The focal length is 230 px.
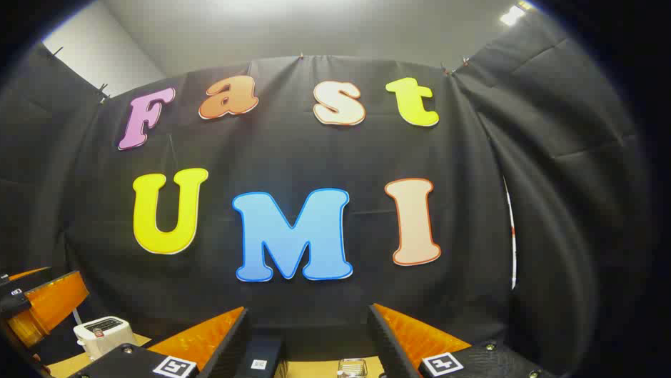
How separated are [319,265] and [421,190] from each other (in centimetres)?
42.0

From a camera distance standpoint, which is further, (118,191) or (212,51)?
(212,51)

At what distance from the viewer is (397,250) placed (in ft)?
2.145

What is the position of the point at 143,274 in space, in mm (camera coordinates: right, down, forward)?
(-641, 310, 509)

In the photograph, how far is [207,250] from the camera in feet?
1.916

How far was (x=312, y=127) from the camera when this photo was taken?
733 mm

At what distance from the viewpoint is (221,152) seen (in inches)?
26.39

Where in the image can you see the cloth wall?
[303,295]

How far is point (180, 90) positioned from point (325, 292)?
1.035 m

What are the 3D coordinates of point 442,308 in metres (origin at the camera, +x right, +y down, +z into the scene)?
(0.384, 0.439, 0.618)

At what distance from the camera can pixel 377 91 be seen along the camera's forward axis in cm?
81.7

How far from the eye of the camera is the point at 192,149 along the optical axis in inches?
25.93

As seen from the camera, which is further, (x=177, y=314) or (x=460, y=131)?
(x=460, y=131)

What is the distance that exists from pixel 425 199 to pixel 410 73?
0.648m

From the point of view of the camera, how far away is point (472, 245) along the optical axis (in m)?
0.667

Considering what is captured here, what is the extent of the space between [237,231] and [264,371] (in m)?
0.445

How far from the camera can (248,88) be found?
750 millimetres

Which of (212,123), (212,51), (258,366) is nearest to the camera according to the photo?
(258,366)
